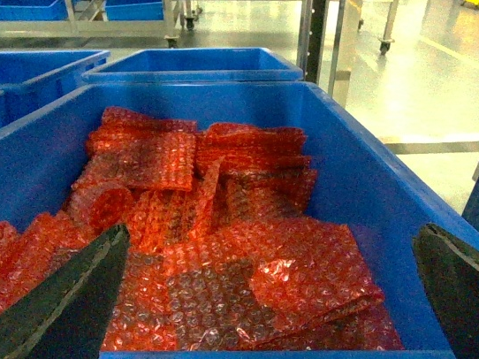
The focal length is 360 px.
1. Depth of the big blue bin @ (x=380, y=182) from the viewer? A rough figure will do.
Approx. 266 mm
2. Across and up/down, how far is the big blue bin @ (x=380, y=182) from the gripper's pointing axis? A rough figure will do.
Right 97 mm; down 82 mm
